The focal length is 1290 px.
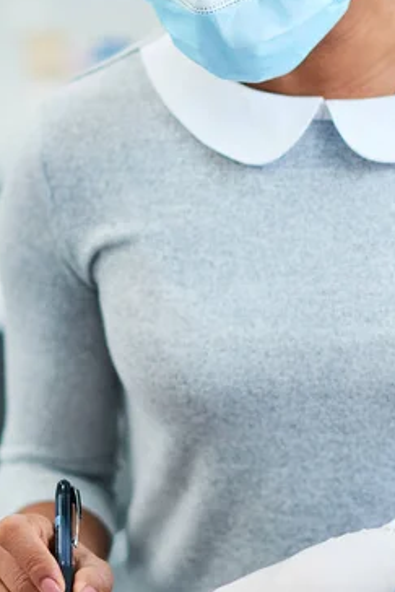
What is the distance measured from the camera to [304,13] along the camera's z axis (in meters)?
0.86

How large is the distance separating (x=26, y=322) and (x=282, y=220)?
0.73ft

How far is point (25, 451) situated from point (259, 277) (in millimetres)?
250

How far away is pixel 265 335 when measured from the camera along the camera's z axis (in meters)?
0.87

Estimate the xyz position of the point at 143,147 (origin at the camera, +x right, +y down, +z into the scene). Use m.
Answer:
(-0.04, -0.11, 0.92)

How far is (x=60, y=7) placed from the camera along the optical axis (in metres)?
2.85

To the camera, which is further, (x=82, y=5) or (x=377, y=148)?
(x=82, y=5)

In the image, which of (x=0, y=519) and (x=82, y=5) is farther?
(x=82, y=5)

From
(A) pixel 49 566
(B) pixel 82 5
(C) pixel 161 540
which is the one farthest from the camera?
(B) pixel 82 5

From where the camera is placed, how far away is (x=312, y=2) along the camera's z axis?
850 mm

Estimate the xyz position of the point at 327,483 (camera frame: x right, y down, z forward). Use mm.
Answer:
(88, 128, 881)

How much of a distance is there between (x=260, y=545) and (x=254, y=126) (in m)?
0.29

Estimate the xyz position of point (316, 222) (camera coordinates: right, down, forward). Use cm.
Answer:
(8, -5, 88)

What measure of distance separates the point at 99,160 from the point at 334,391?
237mm

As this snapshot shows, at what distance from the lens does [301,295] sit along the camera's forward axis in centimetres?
87

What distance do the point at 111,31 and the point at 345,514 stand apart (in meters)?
2.02

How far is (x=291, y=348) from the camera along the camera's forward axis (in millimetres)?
862

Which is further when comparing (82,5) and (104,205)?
(82,5)

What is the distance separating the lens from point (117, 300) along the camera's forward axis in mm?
916

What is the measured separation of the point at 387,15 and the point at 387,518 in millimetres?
350

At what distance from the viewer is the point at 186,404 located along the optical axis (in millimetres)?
881

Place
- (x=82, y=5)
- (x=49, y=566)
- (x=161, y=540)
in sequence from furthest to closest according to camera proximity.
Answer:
(x=82, y=5) > (x=161, y=540) > (x=49, y=566)

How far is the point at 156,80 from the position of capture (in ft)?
3.08
